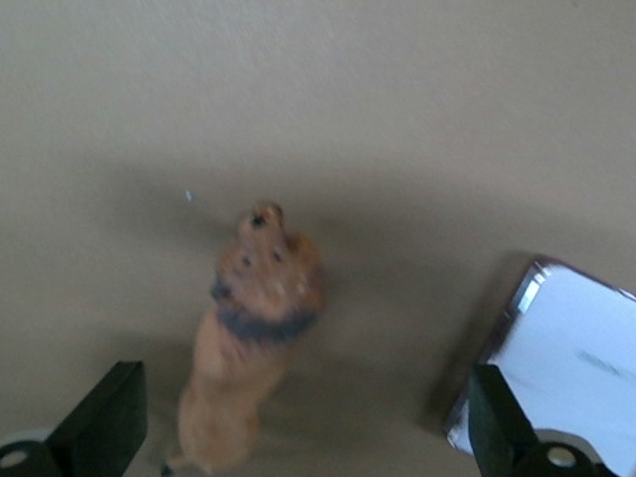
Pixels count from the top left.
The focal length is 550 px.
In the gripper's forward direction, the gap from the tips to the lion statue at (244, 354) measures 15 mm.
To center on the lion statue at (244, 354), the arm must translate left.
